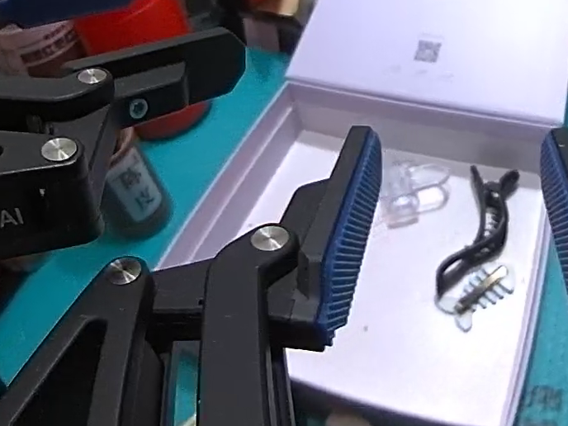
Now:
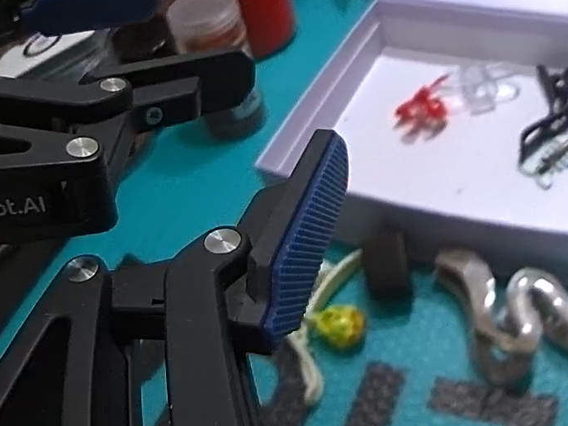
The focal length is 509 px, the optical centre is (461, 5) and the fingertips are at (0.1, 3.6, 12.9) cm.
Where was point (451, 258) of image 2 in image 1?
[341, 424]
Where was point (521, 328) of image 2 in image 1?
out of view
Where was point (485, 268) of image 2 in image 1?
out of view
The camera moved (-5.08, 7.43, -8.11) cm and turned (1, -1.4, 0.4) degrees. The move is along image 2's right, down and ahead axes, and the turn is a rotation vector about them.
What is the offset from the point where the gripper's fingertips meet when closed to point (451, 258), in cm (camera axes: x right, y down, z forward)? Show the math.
Match in image 1: (341, 424)
Lens distortion: too large to triangulate
Depth ~ 27.3 cm
Right of the camera ~ -0.6 cm
Down from the camera ~ 14.9 cm
Offset = (right, down, depth) - fingertips = (-0.6, 14.9, 27.3) - (0.1, 3.6, 12.9) = (-0.7, 11.3, 14.4) cm
Between the fingers? no
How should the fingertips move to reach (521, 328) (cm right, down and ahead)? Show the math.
Match in image 1: out of view, so can't triangulate
Depth ~ 22.6 cm
Right of the camera ~ 3.1 cm
Down from the camera ~ 16.8 cm
Offset = (right, down, depth) - fingertips = (3.1, 16.8, 22.6) - (0.1, 3.6, 12.9) = (3.0, 13.2, 9.7) cm
Between the fingers? no
